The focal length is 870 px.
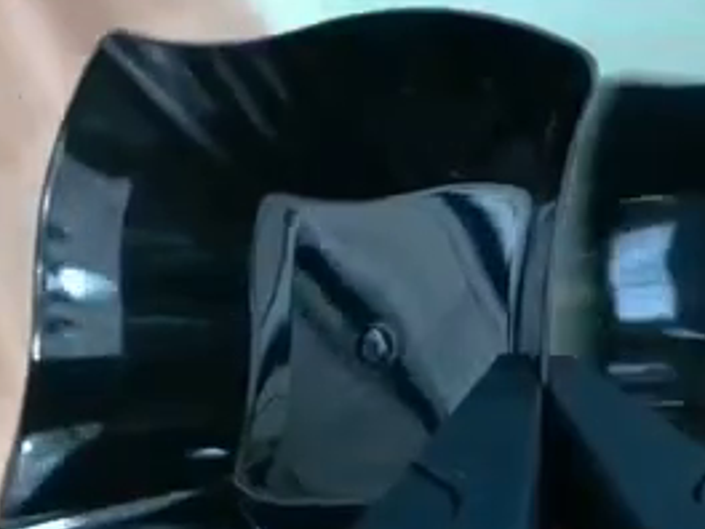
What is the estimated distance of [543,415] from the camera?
0.086 meters

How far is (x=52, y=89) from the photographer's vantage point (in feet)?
1.769

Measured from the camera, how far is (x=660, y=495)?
66mm

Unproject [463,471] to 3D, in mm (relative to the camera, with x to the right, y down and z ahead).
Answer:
(10, 17, 73)

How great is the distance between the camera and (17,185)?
0.534 m

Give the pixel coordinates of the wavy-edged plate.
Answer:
(514, 335)

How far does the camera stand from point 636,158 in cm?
21.7

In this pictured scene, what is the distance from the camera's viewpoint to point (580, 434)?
8.0 cm

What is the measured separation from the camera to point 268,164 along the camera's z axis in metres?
0.148

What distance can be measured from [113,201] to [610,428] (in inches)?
3.96

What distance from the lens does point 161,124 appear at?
153mm

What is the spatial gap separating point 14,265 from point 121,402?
40.6 cm

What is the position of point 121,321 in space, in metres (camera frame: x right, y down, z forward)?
(-0.037, 0.009, 0.149)
